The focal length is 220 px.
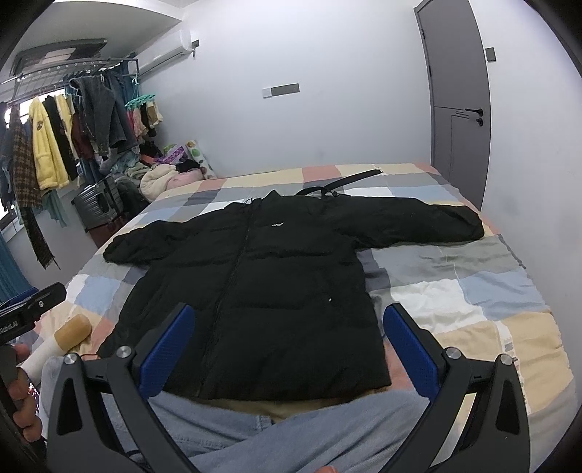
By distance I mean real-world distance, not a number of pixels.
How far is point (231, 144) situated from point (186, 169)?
1.757 ft

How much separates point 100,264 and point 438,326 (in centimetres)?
117.2

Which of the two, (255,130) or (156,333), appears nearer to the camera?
(156,333)

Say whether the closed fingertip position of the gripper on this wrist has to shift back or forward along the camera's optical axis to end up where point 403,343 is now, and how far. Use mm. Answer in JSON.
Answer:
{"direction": "back", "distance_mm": 46}

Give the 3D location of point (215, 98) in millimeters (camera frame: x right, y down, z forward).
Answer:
(-716, -1398, 1801)

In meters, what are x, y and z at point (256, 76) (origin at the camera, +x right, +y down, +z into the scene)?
(-0.298, -1.511, 1.643)

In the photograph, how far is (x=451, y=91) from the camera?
108.5 centimetres

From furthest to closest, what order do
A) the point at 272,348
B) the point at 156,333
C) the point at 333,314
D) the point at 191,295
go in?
1. the point at 191,295
2. the point at 333,314
3. the point at 272,348
4. the point at 156,333

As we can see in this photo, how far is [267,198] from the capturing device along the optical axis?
79.2 cm

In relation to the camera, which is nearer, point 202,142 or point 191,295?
point 191,295

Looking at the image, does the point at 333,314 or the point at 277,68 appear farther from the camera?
the point at 277,68

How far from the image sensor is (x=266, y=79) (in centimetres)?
165.8

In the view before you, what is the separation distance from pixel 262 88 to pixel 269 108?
0.22 m

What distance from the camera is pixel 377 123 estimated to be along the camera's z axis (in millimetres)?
1731

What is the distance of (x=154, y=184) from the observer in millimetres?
1872

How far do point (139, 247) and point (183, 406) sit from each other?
59.4cm

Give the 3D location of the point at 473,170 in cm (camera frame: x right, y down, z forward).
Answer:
(128.3, -49.0, 110.7)

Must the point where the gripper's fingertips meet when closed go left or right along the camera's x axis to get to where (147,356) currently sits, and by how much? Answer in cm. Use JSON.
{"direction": "left", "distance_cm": 5.2}

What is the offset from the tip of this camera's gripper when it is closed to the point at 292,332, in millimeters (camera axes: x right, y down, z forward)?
(5, 108, 205)

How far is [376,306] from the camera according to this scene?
1.256 ft

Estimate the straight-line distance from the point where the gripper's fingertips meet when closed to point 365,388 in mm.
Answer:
217

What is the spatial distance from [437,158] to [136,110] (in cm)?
286.8

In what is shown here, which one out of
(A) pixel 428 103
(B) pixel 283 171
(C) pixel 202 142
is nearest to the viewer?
(B) pixel 283 171

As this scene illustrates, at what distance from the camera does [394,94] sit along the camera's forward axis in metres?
1.53

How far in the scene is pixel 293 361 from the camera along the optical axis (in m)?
0.28

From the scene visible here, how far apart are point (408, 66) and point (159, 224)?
88.26 inches

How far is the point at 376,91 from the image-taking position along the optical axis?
155.8 cm
